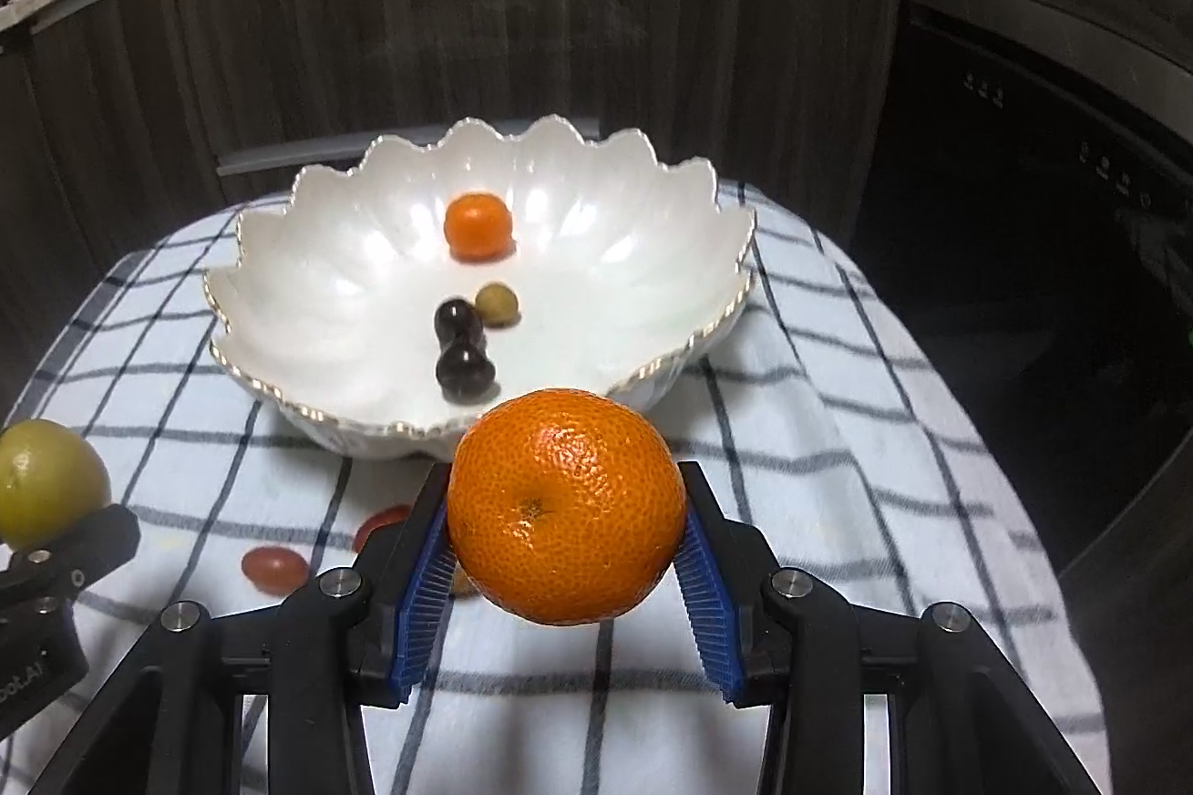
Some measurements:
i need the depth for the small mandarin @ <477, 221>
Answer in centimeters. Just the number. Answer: 34.0
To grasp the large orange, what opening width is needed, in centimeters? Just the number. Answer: 4.2
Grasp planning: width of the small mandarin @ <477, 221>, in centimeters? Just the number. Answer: 4.4
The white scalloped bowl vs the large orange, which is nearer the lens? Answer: large orange
